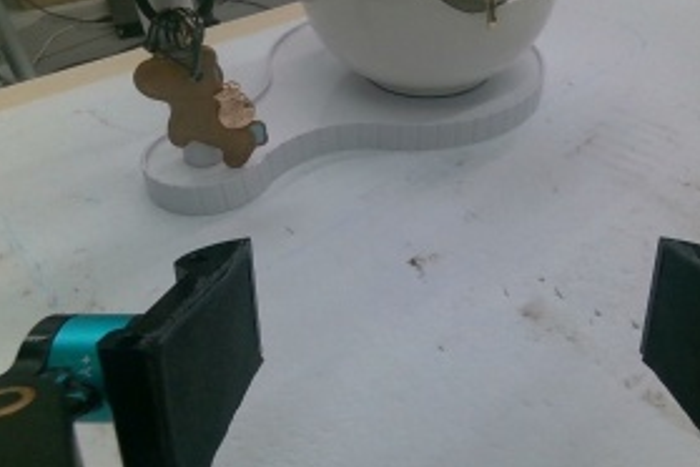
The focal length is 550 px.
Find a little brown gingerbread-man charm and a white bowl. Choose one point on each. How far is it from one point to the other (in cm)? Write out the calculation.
Little brown gingerbread-man charm: at (214, 121), depth: about 23.0 cm
White bowl: at (427, 48), depth: about 25.7 cm
Gap across the image: about 10.1 cm
Depth gap = 25.7 - 23.0 = 2.7 cm
Straight-line distance = sqrt(gap across the image^2 + depth gap^2) = sqrt(10.1^2 + 2.7^2) = 10.5 cm
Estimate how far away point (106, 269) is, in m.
0.218
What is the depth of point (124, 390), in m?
0.069
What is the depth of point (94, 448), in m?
0.164
